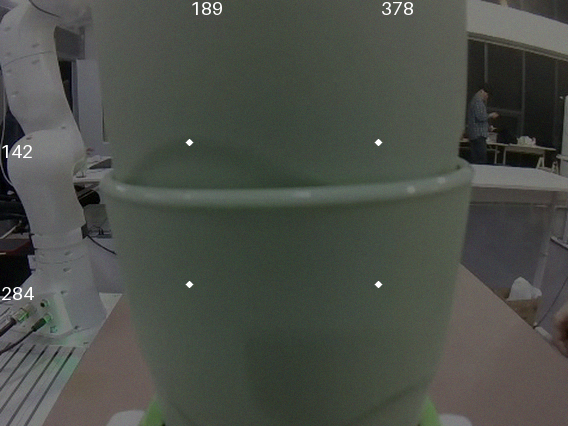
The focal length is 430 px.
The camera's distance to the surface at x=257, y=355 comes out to 67 millimetres.
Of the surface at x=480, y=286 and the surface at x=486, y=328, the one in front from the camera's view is the surface at x=486, y=328.
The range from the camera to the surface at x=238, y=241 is 60 millimetres.
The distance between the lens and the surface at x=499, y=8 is 5502 millimetres.
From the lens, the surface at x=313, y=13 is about 53 millimetres away.
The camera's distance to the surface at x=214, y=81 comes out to 57 millimetres.
